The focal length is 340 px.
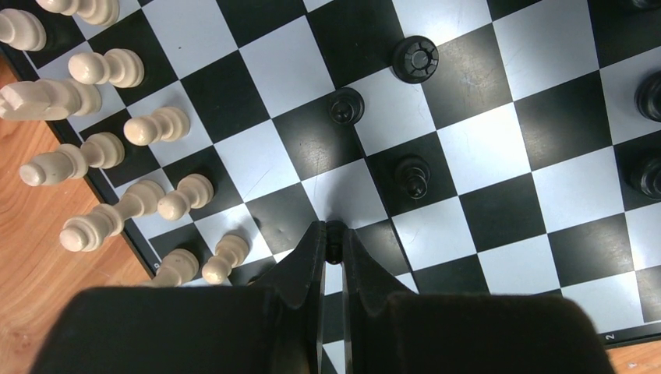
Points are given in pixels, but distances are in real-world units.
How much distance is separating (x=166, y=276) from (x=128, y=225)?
4.2cm

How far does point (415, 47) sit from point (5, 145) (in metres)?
0.233

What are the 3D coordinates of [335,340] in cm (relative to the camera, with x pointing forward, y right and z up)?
(19.0, -0.1, -8.5)

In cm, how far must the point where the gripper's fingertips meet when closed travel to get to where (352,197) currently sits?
1.9

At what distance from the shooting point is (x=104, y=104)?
15.7 cm

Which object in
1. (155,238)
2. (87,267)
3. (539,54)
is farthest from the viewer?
(87,267)

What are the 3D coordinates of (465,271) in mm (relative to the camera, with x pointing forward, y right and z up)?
(164, 63, -40)

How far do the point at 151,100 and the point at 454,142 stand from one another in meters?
0.138

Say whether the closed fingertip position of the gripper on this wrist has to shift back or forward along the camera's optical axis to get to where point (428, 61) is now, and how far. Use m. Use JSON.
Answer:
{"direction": "back", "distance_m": 0.035}

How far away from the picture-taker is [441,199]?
0.500 feet

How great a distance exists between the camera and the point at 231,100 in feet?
0.489

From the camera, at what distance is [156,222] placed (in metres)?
0.177

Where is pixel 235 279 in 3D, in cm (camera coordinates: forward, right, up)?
(18.5, -5.6, -4.9)

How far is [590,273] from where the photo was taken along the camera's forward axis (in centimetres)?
15.6

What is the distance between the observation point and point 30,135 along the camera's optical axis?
0.187m

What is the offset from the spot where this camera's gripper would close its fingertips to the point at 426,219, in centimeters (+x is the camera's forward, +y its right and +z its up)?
(0.7, 4.3, 0.5)

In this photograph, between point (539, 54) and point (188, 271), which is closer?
point (539, 54)

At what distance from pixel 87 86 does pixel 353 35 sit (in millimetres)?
120

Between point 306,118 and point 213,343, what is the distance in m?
0.125

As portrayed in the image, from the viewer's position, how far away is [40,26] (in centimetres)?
14.7

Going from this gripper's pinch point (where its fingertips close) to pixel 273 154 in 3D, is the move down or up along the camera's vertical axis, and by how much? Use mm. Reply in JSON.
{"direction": "up", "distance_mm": 35}

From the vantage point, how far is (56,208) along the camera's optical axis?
20.4 cm

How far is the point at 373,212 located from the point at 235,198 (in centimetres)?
6.8

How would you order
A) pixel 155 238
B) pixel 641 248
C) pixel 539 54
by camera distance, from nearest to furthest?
pixel 539 54, pixel 641 248, pixel 155 238

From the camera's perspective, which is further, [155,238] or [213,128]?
[155,238]

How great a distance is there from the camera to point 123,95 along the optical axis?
15.5 cm

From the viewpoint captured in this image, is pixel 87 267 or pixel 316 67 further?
pixel 87 267
